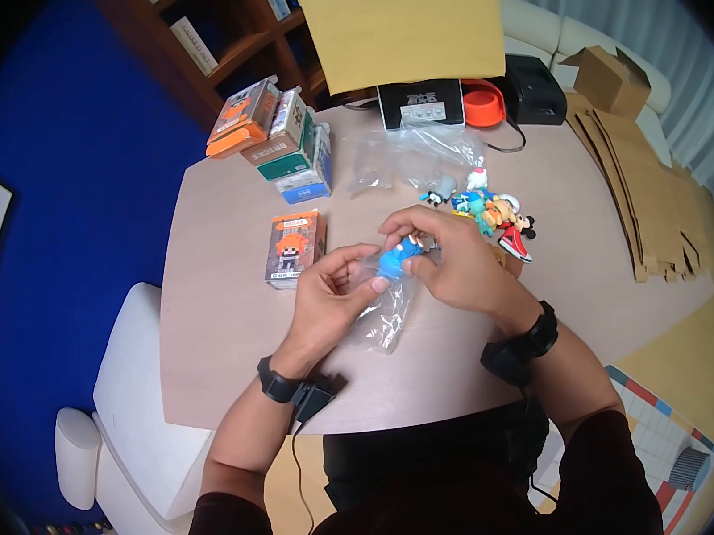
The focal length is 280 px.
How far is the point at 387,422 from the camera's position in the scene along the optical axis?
323mm

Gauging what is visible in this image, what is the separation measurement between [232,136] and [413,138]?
0.277 meters

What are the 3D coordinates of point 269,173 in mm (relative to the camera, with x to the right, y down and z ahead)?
(-137, -149, 400)

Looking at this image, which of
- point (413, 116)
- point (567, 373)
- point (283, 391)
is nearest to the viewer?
point (567, 373)

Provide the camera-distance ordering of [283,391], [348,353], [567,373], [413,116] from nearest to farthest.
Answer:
[567,373]
[283,391]
[348,353]
[413,116]

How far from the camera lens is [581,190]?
1.200ft

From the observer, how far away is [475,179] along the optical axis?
0.380 meters

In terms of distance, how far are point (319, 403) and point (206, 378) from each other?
28.0 cm

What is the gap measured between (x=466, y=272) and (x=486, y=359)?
101 mm

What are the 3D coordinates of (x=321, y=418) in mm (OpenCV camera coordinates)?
(-51, 213, 343)

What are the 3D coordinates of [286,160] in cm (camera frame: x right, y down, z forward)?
(-10.4, -15.9, 37.7)

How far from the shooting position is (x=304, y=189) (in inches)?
17.50

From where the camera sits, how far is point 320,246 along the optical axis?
1.340 ft

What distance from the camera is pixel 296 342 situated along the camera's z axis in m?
0.297

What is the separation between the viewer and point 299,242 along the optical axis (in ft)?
1.322

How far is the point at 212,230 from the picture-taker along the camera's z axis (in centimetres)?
58.5

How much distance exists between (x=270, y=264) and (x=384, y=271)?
0.624 ft

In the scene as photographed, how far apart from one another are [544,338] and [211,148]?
462 mm

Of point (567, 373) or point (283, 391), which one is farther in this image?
point (283, 391)

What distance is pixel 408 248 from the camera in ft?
0.949

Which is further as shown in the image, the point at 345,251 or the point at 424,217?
the point at 345,251

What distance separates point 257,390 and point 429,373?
8.76 inches
